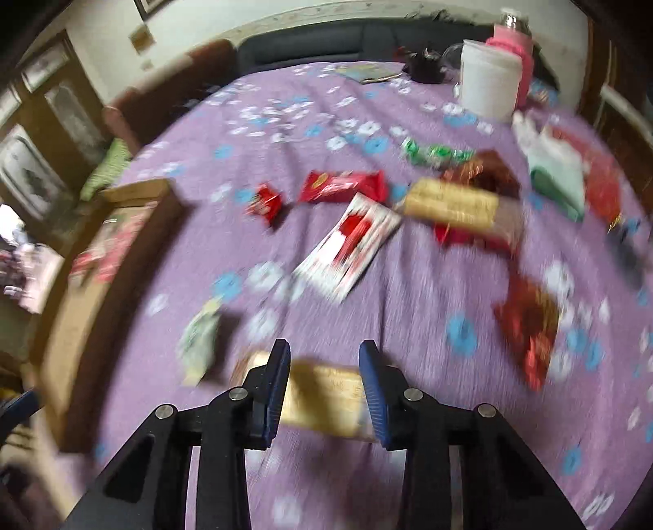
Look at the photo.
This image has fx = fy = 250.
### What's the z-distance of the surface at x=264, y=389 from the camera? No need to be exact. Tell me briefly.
Maybe 81 mm.

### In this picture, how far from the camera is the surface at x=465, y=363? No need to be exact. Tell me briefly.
118 mm or so.

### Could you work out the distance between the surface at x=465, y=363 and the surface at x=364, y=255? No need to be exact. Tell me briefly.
About 90 mm apart.

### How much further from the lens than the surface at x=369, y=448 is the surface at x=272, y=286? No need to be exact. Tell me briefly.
It's 57 mm farther away.

